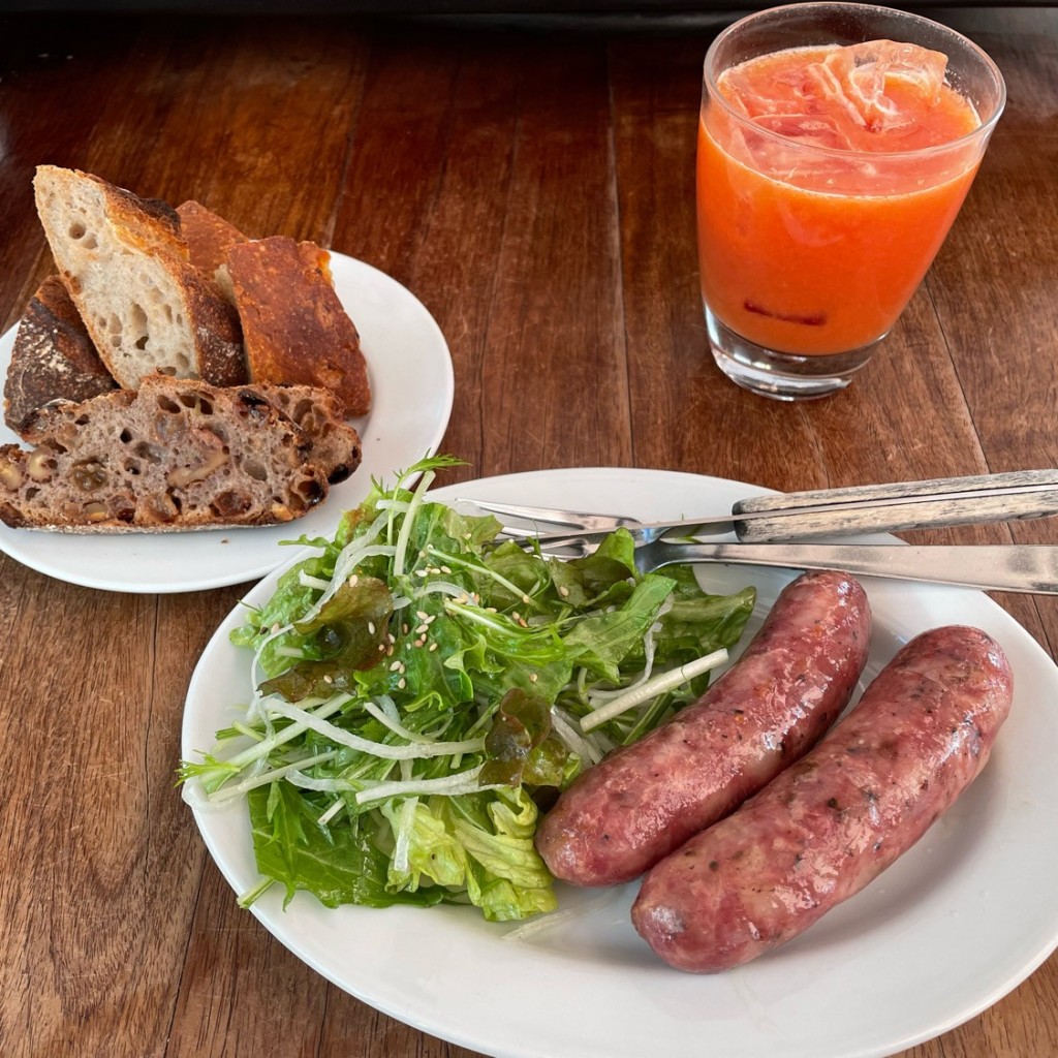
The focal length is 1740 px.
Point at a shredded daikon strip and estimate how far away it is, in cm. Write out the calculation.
Pixel: (368, 744)
Endpoints: (269, 708), (480, 748)
Span in pixels = sqrt((480 - 269)^2 + (748 - 708)^2) = 215 px
Real span: about 5.9 cm
Depth = focal length * real span / span in pixels = 1740 * 5.9 / 215 = 47.7 cm
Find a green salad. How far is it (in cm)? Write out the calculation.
Pixel: (446, 702)
Endpoints: (210, 799), (747, 587)
Span in pixels = sqrt((747 - 210)^2 + (799 - 587)^2) = 577 px
Real span: about 16.0 cm
Depth = focal length * real span / span in pixels = 1740 * 16.0 / 577 = 48.2 cm
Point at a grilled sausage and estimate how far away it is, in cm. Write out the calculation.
Pixel: (832, 809)
Endpoints: (663, 959), (1006, 660)
Span in pixels = sqrt((1006 - 663)^2 + (959 - 660)^2) = 455 px
Real span: about 11.7 cm
Depth = focal length * real span / span in pixels = 1740 * 11.7 / 455 = 44.7 cm
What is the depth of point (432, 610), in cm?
48.8
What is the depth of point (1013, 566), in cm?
51.6
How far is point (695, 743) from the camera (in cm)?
46.5
